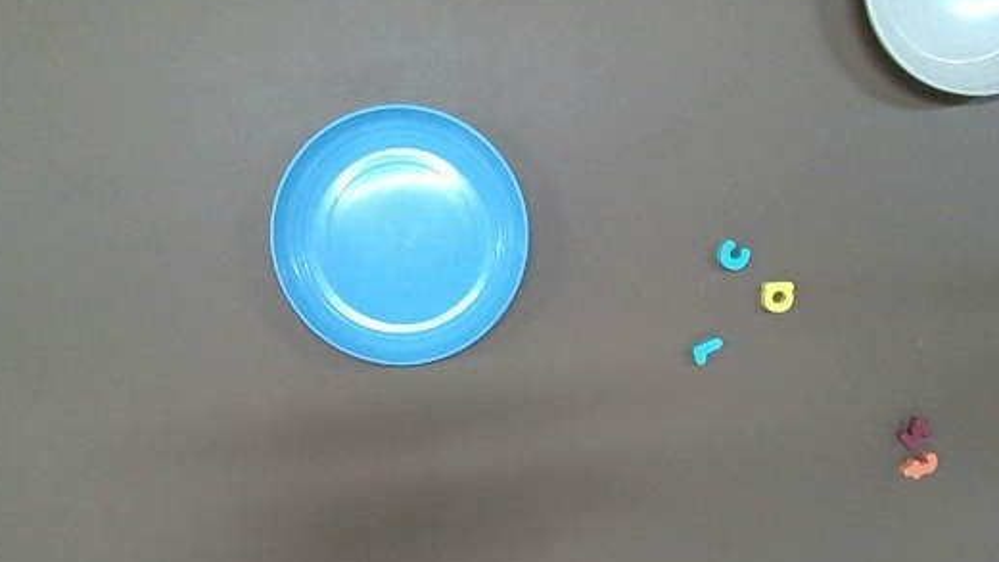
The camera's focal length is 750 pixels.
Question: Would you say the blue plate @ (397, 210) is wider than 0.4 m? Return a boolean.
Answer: False

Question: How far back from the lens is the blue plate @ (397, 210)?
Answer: About 58.4 cm.

